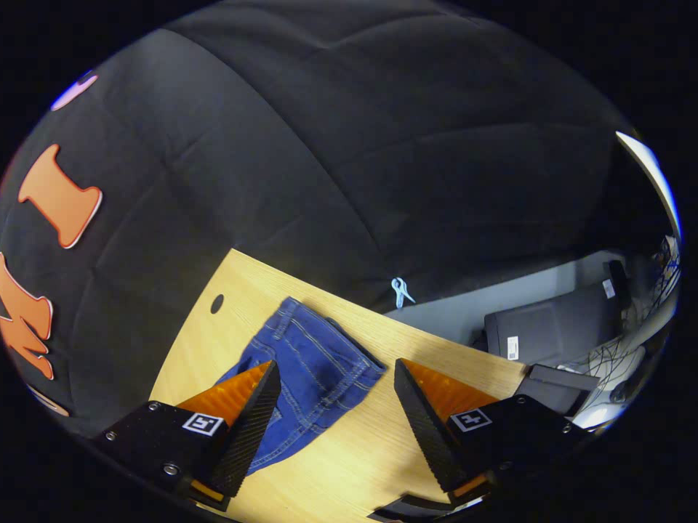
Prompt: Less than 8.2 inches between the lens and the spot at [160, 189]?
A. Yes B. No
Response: B

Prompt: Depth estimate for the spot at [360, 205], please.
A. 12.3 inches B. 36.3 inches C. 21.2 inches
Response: C

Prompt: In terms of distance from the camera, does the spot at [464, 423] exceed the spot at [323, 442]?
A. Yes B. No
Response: B

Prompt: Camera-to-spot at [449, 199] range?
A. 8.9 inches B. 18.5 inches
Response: B

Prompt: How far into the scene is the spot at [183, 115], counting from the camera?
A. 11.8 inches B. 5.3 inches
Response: A

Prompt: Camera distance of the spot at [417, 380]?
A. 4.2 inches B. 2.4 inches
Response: A

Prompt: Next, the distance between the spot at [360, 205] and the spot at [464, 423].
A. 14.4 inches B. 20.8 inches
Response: B

